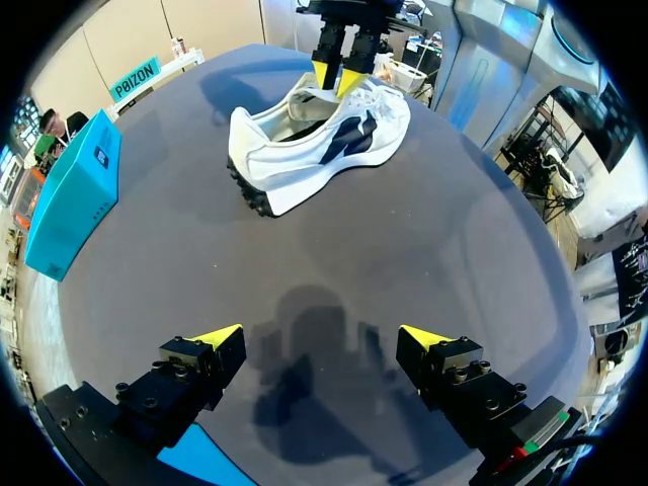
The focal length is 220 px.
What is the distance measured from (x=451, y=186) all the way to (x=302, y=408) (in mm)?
345

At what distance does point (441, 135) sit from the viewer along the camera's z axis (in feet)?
1.039

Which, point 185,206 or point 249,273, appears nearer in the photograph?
point 249,273

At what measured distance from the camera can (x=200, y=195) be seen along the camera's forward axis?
0.263 metres

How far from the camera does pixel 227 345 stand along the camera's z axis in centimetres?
8.1

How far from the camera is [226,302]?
8.29 inches

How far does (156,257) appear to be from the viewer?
0.748 ft

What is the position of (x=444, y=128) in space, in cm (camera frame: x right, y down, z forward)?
(24.6, -24.0, 32.8)

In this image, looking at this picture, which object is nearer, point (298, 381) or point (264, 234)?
point (298, 381)

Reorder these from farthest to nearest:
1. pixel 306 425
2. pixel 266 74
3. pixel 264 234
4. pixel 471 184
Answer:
pixel 266 74 > pixel 471 184 > pixel 264 234 > pixel 306 425

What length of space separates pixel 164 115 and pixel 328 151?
518 mm

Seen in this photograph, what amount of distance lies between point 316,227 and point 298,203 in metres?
0.036

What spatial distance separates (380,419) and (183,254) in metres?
0.298

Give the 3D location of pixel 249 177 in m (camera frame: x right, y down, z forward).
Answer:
(-0.072, -0.070, 0.196)

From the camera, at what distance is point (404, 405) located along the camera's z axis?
16.9 centimetres

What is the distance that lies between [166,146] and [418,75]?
7.561 ft

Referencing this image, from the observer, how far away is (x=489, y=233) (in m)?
0.242

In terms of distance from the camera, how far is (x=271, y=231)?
0.792 ft

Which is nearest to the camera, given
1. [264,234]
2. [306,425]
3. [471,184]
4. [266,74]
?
[306,425]

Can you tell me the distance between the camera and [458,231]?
9.56 inches

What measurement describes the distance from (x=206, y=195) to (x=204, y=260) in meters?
0.097

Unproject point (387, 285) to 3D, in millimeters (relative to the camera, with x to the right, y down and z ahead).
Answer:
(69, 39, 218)

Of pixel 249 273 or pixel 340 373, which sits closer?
pixel 340 373
